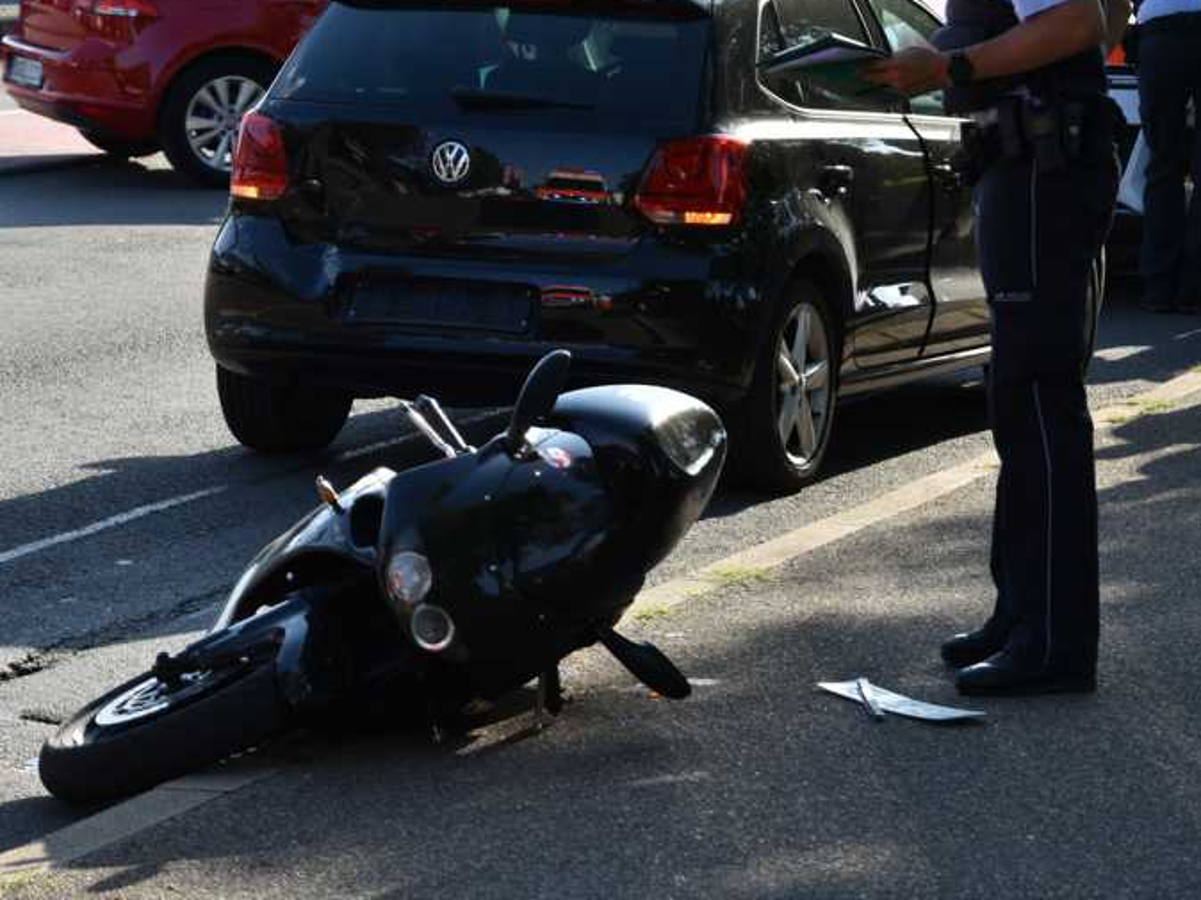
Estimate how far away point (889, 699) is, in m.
5.535
